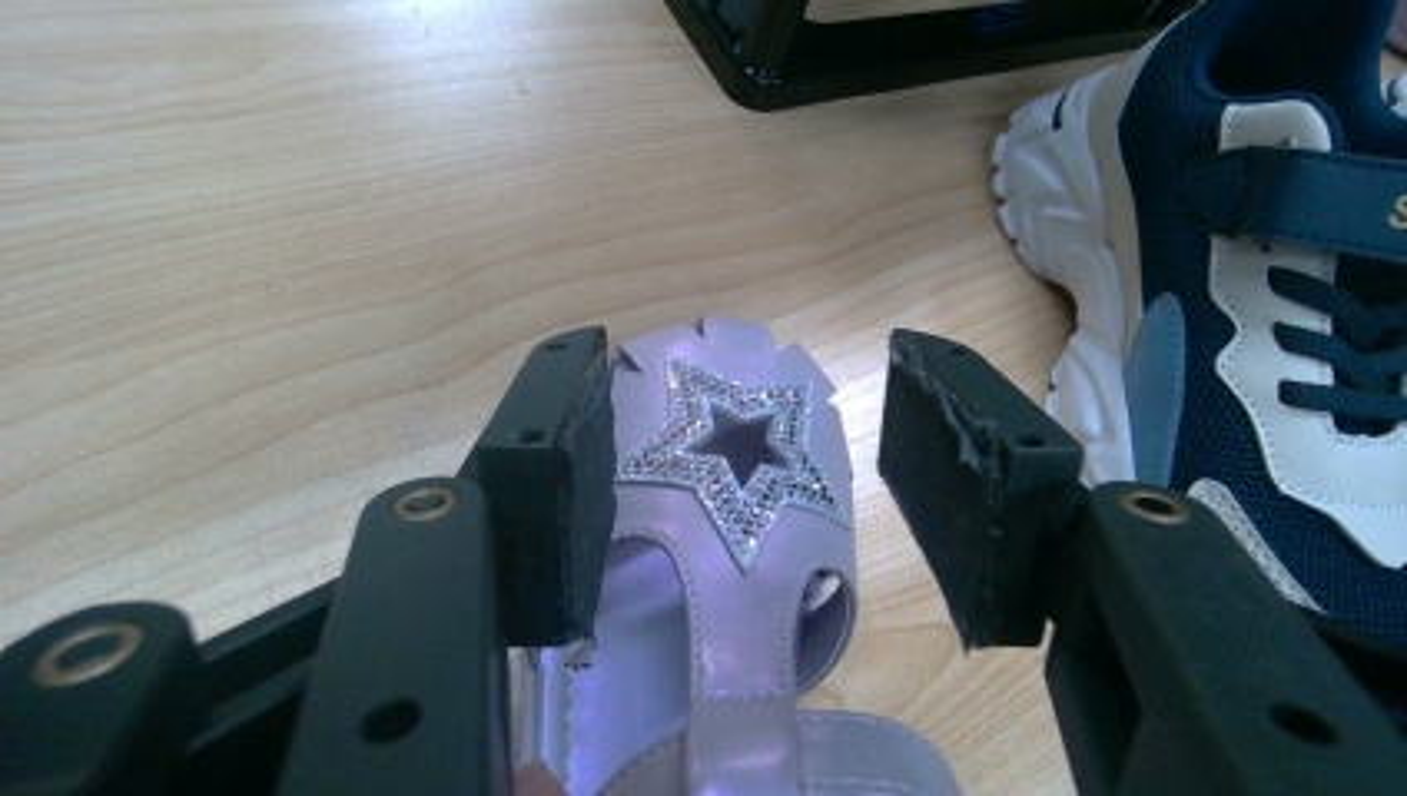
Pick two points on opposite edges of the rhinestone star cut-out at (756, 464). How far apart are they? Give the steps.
Actual size: about 3.8 cm
Edges: (672, 402), (827, 516)
Size in the image = sqrt((827 - 672)^2 + (516 - 402)^2) = 192 px
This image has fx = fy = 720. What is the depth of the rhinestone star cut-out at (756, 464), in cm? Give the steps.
Depth = focal length * actual size / size in the image = 720 * 3.8 / 192 = 14.2 cm
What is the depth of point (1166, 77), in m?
0.203
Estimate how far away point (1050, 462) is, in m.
0.076
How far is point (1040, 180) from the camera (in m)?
0.248
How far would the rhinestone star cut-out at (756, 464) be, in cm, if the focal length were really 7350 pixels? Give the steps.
Depth = focal length * actual size / size in the image = 7350 * 3.8 / 192 = 145.5 cm
